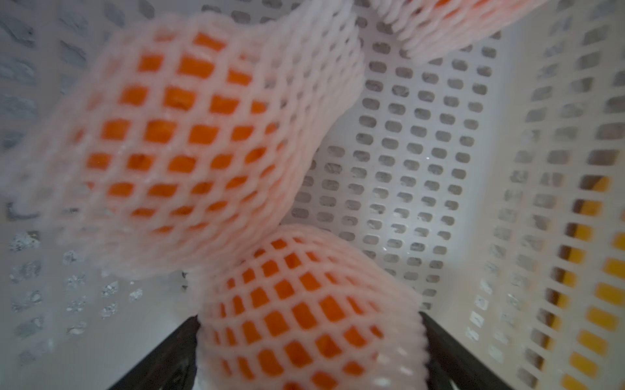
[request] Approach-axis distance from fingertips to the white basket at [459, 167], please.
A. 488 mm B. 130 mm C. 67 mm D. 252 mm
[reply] C. 67 mm
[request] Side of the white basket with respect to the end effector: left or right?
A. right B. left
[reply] A. right
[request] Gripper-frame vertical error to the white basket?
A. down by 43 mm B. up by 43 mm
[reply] B. up by 43 mm
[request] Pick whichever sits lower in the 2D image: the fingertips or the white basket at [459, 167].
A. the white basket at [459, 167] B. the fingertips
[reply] B. the fingertips
